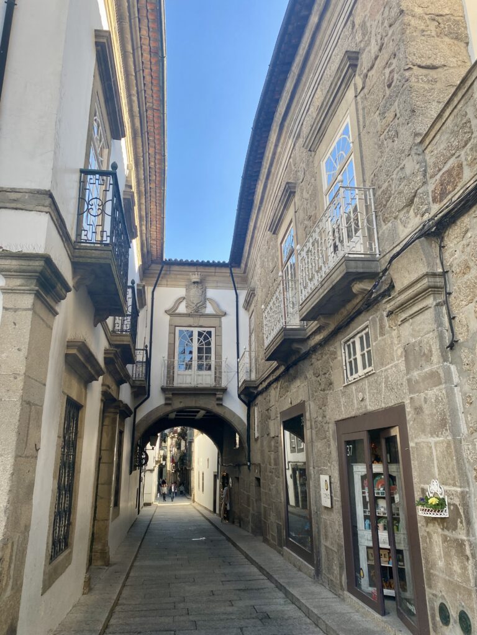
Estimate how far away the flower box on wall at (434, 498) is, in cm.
364.6
